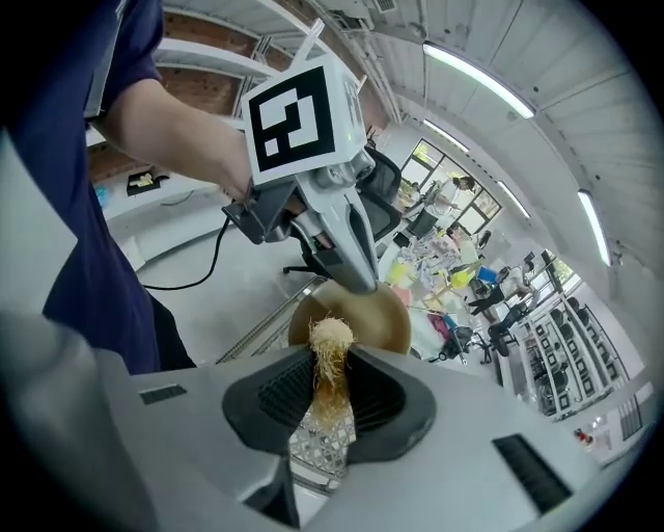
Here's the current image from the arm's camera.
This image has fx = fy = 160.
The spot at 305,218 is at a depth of 118 millimetres.
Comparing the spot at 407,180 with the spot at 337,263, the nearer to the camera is the spot at 337,263.
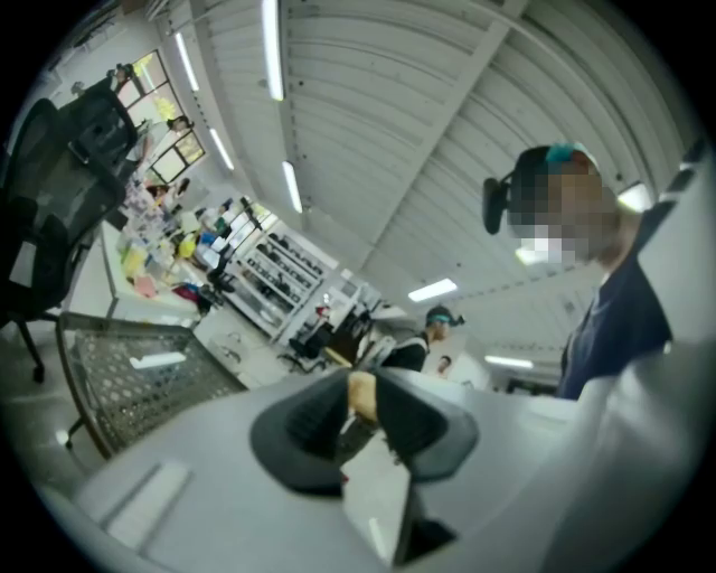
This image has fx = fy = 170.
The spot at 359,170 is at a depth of 1986 millimetres.
